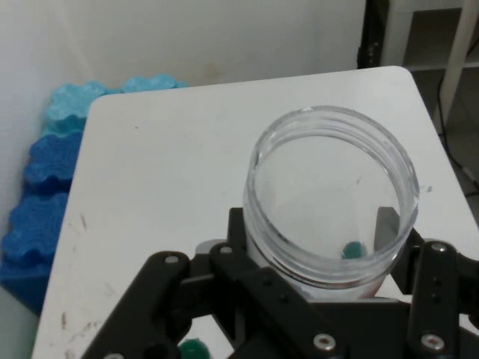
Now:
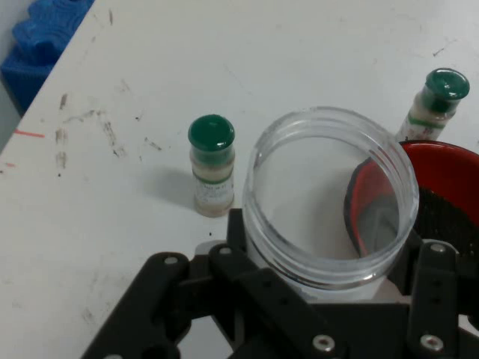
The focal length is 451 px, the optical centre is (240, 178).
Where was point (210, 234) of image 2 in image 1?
out of view
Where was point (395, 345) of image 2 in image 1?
on the gripper
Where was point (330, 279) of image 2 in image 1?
moved
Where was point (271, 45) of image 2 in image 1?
[221, 211]
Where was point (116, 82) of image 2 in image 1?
[102, 287]
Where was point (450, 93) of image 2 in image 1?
hidden
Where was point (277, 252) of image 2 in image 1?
moved
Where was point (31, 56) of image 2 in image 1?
[22, 263]
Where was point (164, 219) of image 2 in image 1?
out of view
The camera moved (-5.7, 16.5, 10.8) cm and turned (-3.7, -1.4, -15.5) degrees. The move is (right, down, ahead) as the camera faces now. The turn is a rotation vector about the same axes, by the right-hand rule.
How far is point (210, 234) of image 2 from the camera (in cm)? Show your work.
Same point in image 1: out of view, so can't triangulate
Estimated depth ~ 41.3 cm
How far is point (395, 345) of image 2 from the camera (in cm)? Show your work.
Same point in image 1: it moves with the camera, so can't triangulate
Estimated depth ~ 10.3 cm
